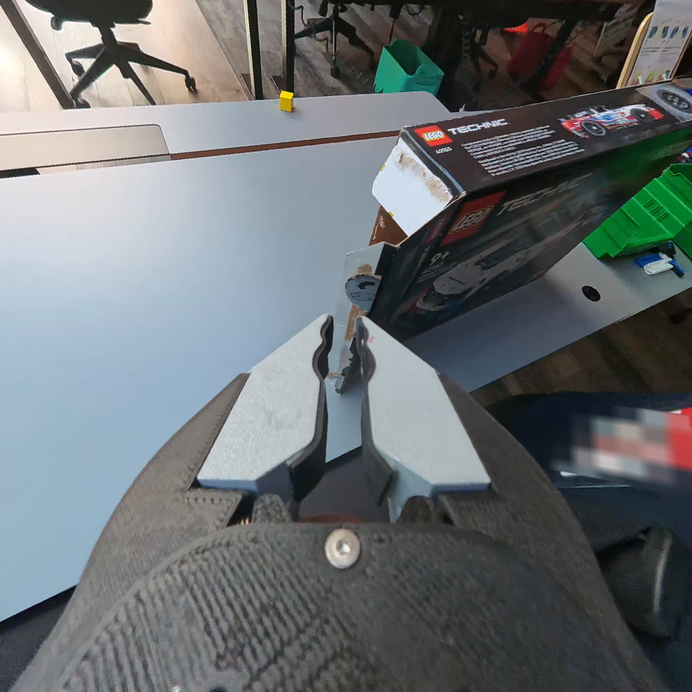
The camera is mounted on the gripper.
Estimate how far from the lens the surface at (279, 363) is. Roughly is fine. 0.10 m
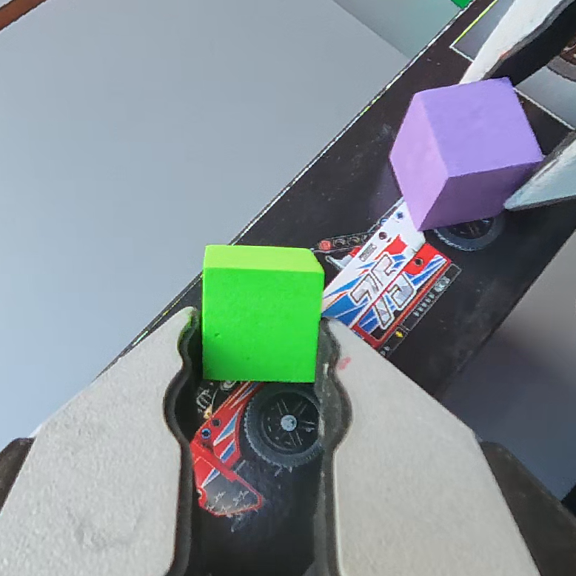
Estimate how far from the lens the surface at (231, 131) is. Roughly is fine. 0.51 m
